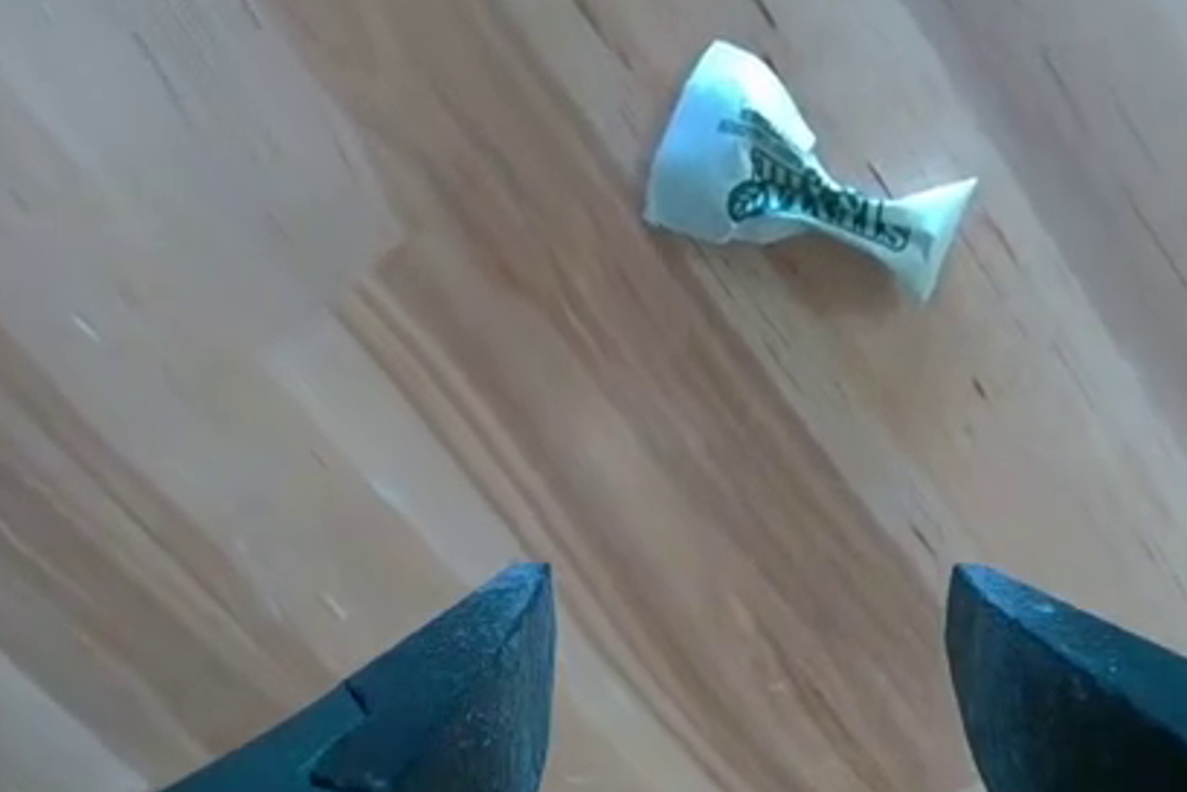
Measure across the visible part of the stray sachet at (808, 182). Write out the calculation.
Physical size ~ 5.4 cm
Opposite edges: (668, 124), (950, 241)
Size in the image = sqrt((950 - 668)**2 + (241 - 124)**2) = 305 px
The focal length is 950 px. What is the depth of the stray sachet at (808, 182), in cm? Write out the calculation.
Distance = focal length * physical size / size in the image = 950 * 5.4 / 305 = 16.8 cm
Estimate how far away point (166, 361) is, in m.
0.18
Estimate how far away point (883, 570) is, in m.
0.20
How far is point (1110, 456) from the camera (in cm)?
19.5
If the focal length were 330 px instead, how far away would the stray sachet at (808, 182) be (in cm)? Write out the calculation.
Distance = focal length * physical size / size in the image = 330 * 5.4 / 305 = 5.8 cm
